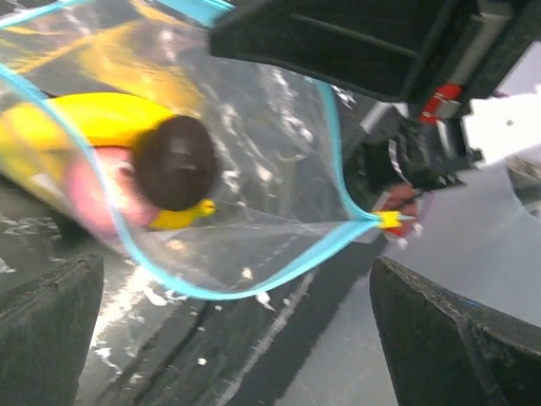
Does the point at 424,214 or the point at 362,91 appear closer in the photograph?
the point at 362,91

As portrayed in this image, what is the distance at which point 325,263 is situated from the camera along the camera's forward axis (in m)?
0.53

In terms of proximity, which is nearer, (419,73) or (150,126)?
(419,73)

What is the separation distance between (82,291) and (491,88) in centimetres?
15.0

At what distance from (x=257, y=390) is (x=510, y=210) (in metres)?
0.54

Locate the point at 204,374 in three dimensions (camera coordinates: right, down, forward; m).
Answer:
(-0.063, 0.163, 0.425)

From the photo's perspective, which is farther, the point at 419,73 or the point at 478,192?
the point at 478,192

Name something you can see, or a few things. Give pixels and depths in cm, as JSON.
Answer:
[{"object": "yellow banana", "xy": [88, 121], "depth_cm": 30.8}, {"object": "eggplant", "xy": [174, 159], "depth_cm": 31.2}]

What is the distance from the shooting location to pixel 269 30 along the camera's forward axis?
17.4 centimetres

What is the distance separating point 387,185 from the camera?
0.55 meters

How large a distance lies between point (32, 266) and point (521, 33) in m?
0.36

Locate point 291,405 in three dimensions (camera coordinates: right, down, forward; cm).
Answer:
(2.1, 21.0, 47.0)

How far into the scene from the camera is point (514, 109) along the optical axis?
0.43m

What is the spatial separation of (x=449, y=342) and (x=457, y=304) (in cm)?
1.0

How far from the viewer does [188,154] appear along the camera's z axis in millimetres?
315

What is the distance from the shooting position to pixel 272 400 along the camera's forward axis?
0.46 m

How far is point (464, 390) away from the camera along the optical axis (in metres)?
0.09

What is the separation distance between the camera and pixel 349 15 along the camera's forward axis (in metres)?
0.17
